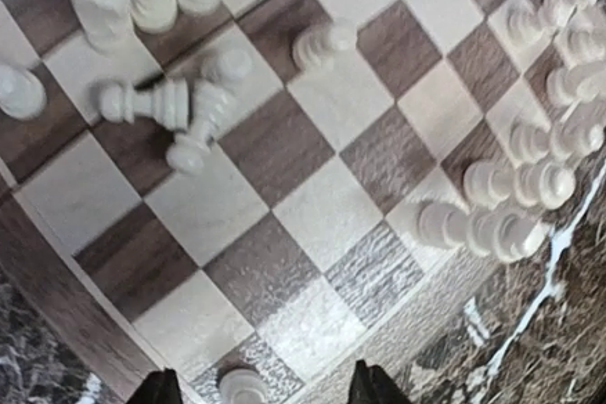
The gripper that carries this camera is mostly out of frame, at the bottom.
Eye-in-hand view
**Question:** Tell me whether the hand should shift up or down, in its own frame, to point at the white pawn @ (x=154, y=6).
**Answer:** up

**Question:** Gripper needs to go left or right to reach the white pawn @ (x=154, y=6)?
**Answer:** left

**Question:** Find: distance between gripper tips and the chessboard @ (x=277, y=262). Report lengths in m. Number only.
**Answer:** 0.067

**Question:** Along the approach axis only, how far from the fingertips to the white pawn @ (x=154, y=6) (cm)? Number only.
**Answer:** 8.0

